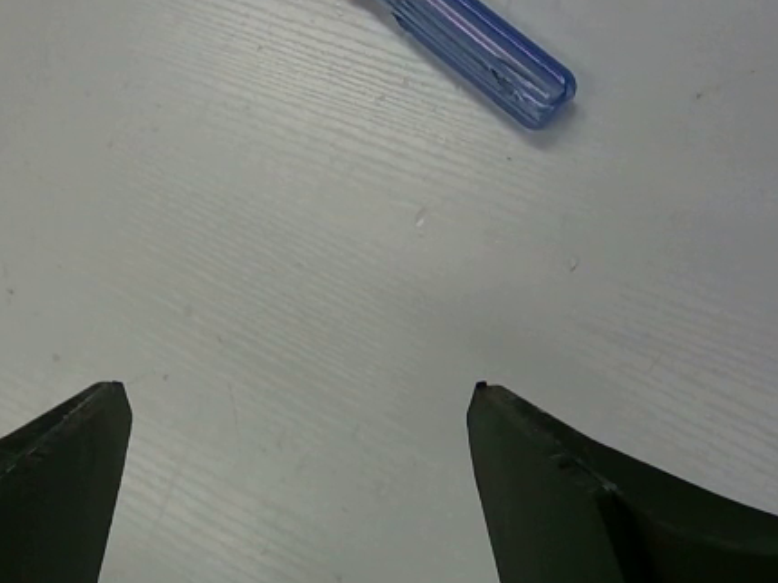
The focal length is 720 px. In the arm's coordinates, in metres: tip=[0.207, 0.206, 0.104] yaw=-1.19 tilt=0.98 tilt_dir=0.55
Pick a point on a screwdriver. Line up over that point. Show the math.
Screwdriver: at (455, 26)
Going straight down, the gripper lands at: (376, 389)
Offset right in the image ≈ 0.032 m
Offset up in the image ≈ 0.122 m
Image right, in the arm's axes = (cos(yaw), sin(yaw)) = (cos(-1.19), sin(-1.19)) = (0.372, -0.928)
Image up, in the arm's axes = (-sin(yaw), cos(yaw)) = (0.928, 0.372)
Move = offset right · image right + offset up · image up = 0.032 · (0.372, -0.928) + 0.122 · (0.928, 0.372) = (0.125, 0.016) m
Target = tip + move = (0.207, 0.206) + (0.125, 0.016) = (0.332, 0.222) m
Distance to move = √(0.125² + 0.016²) = 0.126 m
Already lined up (within 0.02 m)? 0.126 ≥ 0.02, so no
